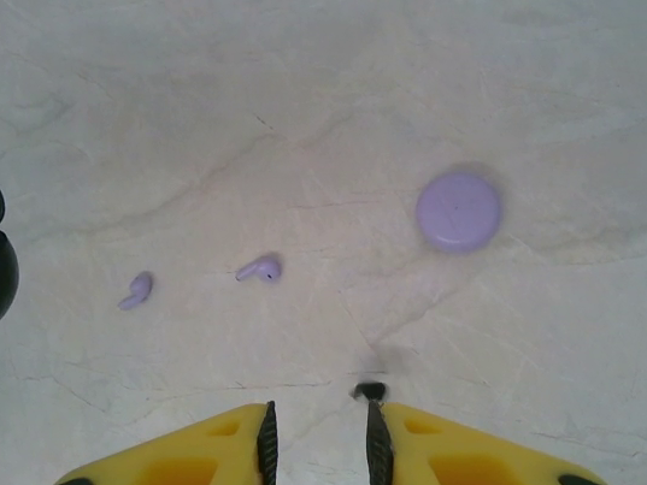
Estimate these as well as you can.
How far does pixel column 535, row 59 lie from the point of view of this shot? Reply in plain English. Maybe 307 mm.
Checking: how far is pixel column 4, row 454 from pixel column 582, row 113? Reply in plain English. 482 mm or so.
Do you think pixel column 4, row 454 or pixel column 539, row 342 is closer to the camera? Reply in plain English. Pixel column 539, row 342, it seems.
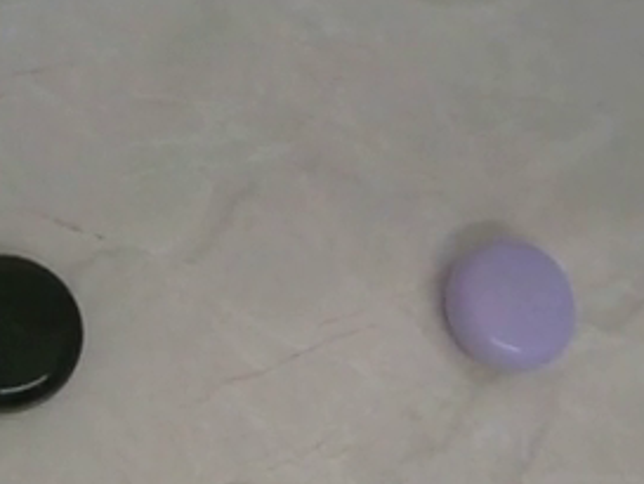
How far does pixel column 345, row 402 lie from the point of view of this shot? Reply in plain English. Maybe 321 mm.
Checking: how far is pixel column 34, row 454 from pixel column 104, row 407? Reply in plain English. 27 mm or so.
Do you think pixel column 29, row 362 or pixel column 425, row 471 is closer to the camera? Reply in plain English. Pixel column 29, row 362, it seems.
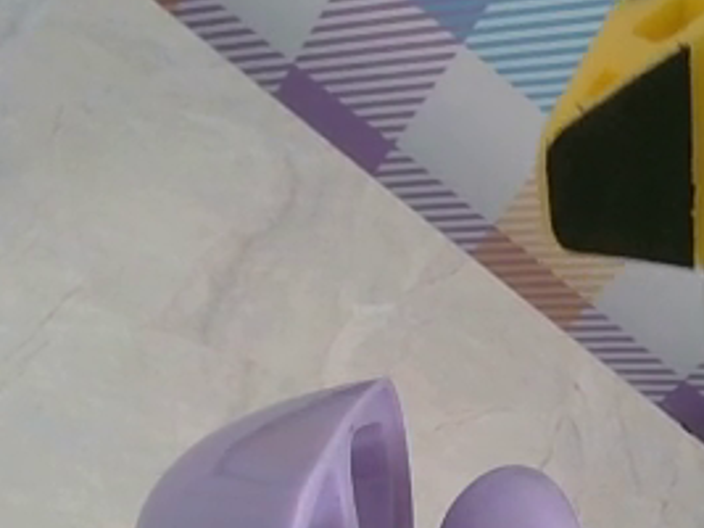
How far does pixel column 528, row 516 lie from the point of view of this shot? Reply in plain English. Maybe 77 mm.
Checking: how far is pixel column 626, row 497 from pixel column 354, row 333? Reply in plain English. 181 mm or so.
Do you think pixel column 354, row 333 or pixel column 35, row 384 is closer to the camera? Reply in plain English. Pixel column 35, row 384, it seems.
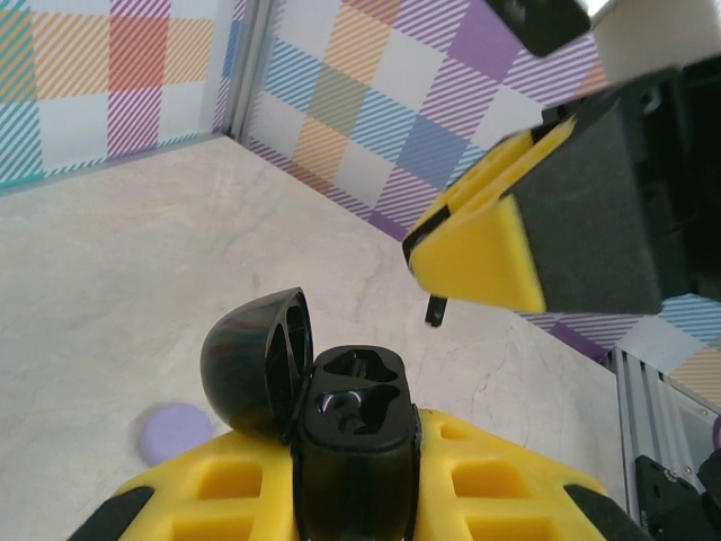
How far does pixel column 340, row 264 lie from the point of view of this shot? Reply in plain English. Maybe 581 mm.
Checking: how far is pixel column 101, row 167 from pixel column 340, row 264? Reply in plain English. 330 mm or so.
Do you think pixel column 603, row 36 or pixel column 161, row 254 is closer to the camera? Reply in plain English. Pixel column 603, row 36, it seems.
